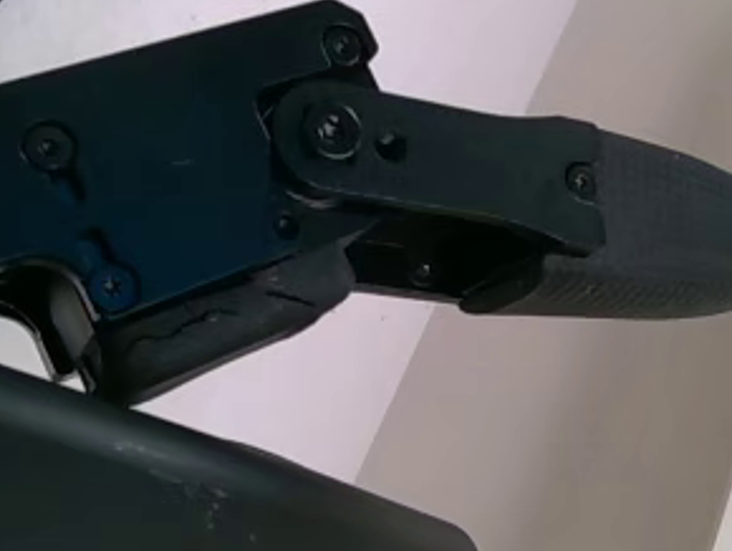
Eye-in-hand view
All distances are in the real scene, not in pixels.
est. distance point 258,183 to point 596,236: 34 mm
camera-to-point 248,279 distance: 86 mm
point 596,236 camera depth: 97 mm
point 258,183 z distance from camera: 86 mm
